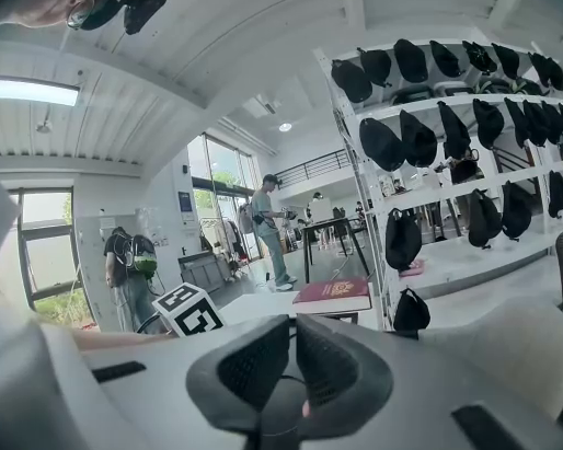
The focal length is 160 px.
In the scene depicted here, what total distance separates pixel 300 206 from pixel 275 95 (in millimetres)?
3771

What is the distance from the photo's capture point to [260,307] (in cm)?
57.5

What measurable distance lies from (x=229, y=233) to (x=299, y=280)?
2.310 m

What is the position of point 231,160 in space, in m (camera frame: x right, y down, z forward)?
(-1.673, -2.166, 5.313)

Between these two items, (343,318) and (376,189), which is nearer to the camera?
(343,318)

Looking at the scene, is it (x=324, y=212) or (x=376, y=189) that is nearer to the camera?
(x=376, y=189)

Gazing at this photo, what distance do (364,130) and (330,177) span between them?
214.61 inches

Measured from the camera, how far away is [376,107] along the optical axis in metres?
1.078

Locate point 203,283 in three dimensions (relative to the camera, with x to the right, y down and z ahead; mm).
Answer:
(-1414, 1022, 2734)

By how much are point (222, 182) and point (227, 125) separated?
1.760 metres

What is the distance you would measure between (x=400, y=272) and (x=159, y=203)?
3609 mm

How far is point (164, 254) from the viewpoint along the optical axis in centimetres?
233.4

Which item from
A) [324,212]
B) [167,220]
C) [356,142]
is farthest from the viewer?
[167,220]

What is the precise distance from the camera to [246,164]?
5933 millimetres

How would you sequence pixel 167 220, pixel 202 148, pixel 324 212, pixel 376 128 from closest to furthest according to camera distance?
1. pixel 376 128
2. pixel 324 212
3. pixel 167 220
4. pixel 202 148

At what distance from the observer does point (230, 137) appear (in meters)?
5.091

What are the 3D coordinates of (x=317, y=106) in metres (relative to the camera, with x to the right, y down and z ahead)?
(1.167, -4.103, 5.010)

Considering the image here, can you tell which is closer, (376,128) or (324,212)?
(376,128)

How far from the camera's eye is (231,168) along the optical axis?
521.3 cm

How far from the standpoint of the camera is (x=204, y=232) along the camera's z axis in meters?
3.647

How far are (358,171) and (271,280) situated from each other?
7.051 ft

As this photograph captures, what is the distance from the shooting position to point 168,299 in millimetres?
205

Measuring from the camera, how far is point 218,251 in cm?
372.8
